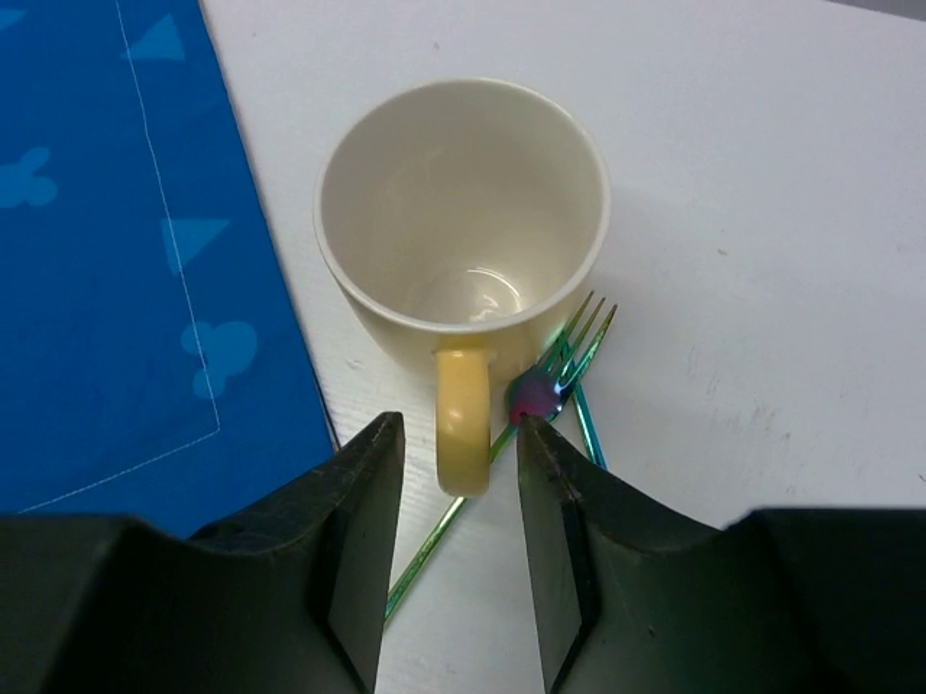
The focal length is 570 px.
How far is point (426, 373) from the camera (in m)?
0.183
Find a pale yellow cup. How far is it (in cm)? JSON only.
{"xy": [465, 195], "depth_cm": 19.3}
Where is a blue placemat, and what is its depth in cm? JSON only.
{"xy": [159, 393], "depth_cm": 23.9}
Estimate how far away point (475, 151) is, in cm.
18.0
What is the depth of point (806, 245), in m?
0.256
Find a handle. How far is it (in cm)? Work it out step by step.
Pixel: (465, 398)
Endpoints: (463, 350), (463, 496)
Span in the image = 496 - 350 = 146 px
Actual span ≈ 3.9 cm
Depth = focal length × actual span / span in the image = 570 × 3.9 / 146 = 15.2 cm
